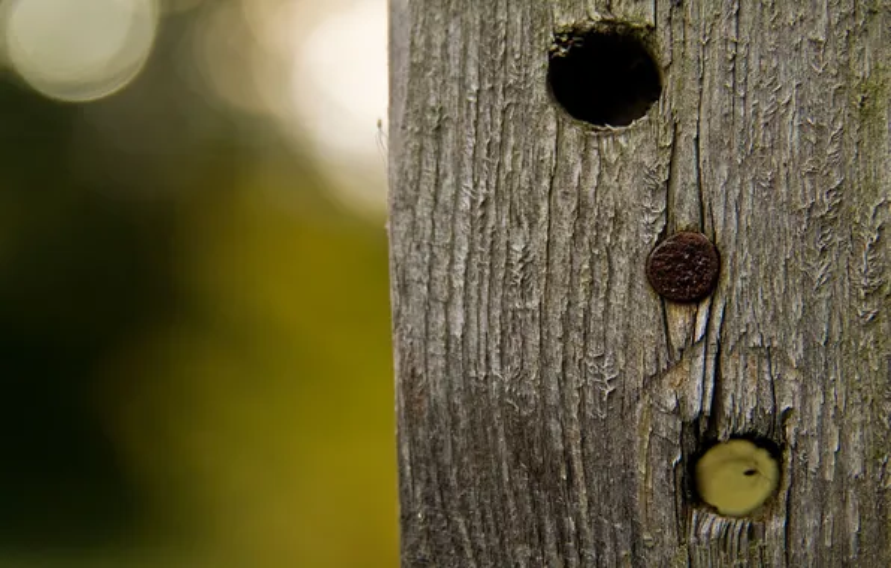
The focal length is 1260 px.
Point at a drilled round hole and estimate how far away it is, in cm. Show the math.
Position in the image: (604, 75)
Edge pixels: (550, 59), (661, 91)
Size in the image = √((661 - 550)² + (91 - 59)²) = 116 px
True size ≈ 1.6 cm
Distance from the camera = focal length · true size / size in the image = 1260 · 1.6 / 116 = 17.4 cm
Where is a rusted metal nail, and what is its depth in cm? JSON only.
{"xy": [683, 268], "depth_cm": 15.4}
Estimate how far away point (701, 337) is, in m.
0.155
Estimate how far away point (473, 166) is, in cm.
16.1
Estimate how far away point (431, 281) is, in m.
0.164
